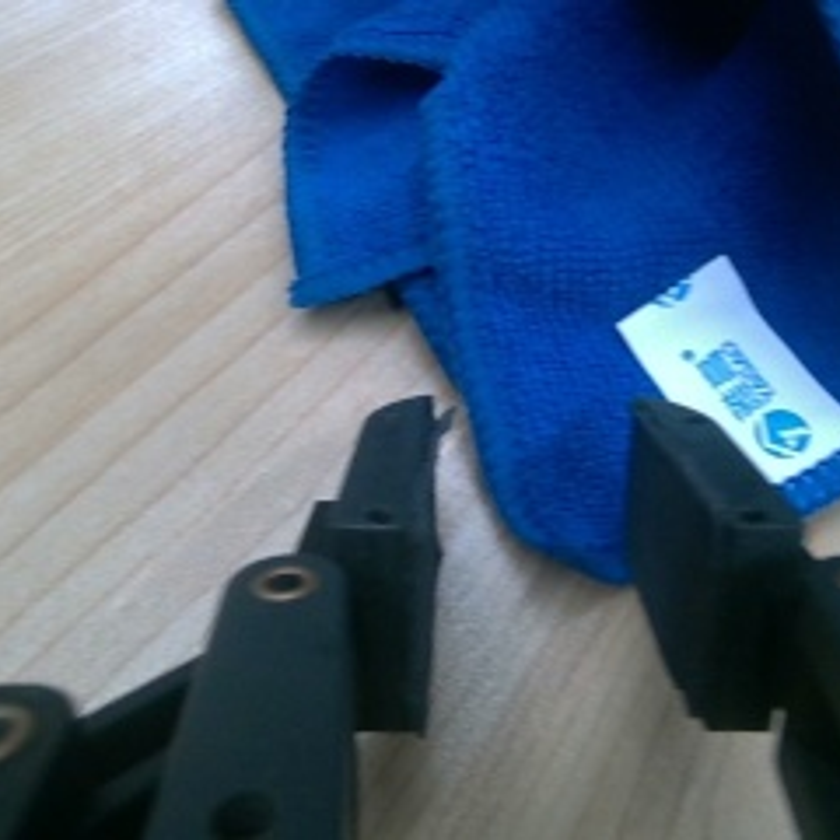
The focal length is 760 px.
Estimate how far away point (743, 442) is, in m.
0.106
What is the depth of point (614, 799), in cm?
9.7
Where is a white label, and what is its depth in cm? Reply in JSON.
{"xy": [747, 369], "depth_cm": 11.2}
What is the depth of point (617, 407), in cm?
10.4
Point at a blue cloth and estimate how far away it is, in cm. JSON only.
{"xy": [694, 194], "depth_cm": 13.0}
